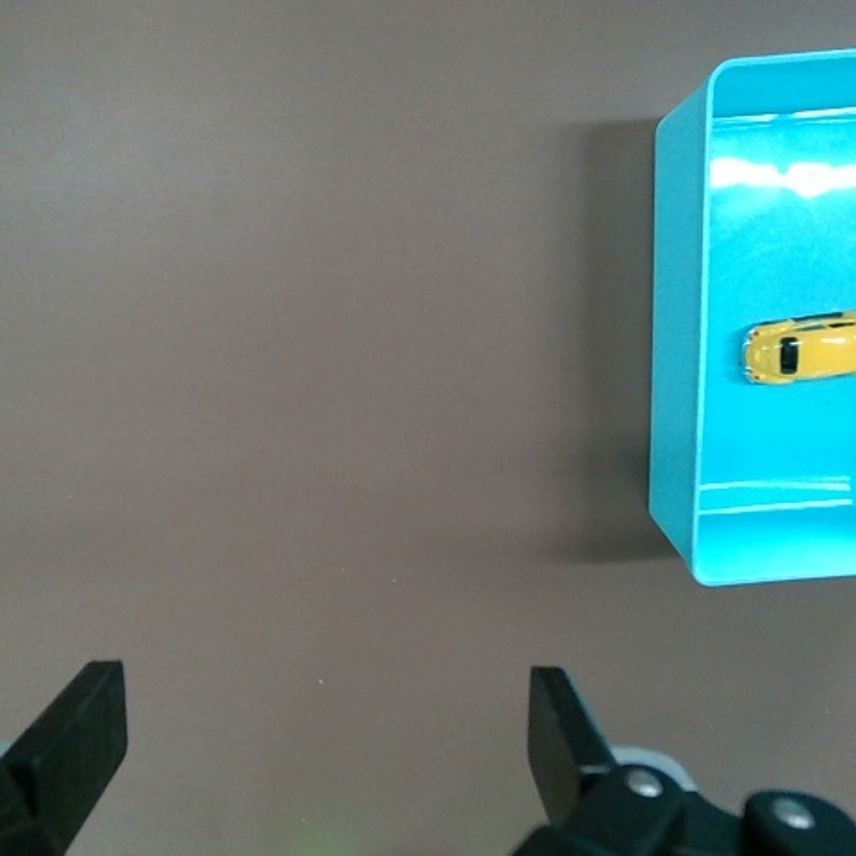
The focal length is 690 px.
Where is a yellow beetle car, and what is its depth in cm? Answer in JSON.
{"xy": [835, 343], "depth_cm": 48.4}
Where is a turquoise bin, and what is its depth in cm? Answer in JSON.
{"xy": [799, 164], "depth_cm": 48.5}
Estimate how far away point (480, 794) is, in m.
0.600
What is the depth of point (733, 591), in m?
0.557
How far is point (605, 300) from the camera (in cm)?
50.9
